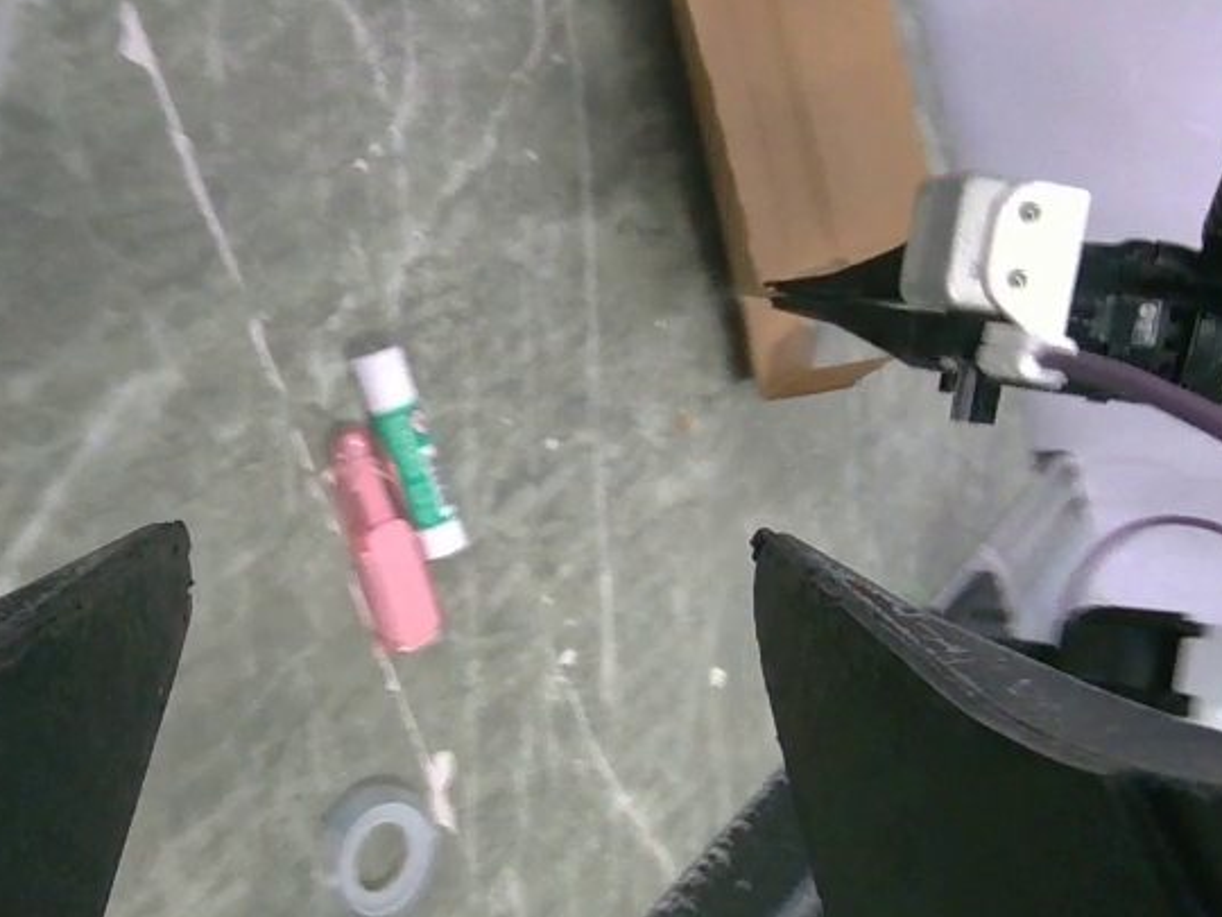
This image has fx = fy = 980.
> If an object sitting exactly at the photo's centre swapped places with the tape roll, which way would the tape roll move, right or left?
right
> In a per-half count of items, which half's total, left or right, does the tape roll not add to?
right
